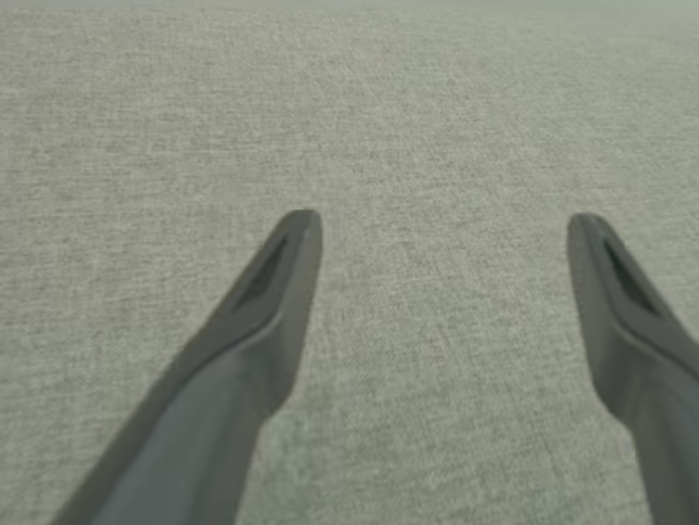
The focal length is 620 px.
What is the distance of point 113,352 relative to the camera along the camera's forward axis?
137 millimetres

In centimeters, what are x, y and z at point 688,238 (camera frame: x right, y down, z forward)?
(11.0, -0.8, 18.7)

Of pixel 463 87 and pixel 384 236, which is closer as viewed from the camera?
pixel 384 236

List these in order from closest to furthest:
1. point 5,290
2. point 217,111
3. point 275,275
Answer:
point 275,275 → point 5,290 → point 217,111

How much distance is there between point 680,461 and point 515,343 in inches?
3.33

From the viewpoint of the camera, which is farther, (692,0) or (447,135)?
(692,0)

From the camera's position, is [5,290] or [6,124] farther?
[6,124]

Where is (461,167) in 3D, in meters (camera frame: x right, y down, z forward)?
(0.037, -0.031, 0.196)

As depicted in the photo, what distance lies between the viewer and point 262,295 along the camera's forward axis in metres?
0.088

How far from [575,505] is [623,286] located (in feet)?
0.197

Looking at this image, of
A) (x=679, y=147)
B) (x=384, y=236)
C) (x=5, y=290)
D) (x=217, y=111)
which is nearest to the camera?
(x=5, y=290)

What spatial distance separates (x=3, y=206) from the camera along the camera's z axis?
16.2 cm

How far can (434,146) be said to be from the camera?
0.203 metres

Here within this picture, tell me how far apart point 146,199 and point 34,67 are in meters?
0.080

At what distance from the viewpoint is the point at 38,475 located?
0.119 metres

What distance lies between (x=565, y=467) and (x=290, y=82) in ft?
0.523

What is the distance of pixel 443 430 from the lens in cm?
13.2

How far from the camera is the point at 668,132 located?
9.22 inches

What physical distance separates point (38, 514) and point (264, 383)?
59 mm

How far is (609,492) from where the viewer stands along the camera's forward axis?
0.417 ft

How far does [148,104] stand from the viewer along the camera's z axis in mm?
200

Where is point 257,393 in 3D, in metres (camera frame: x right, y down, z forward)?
(-0.011, 0.016, 0.082)
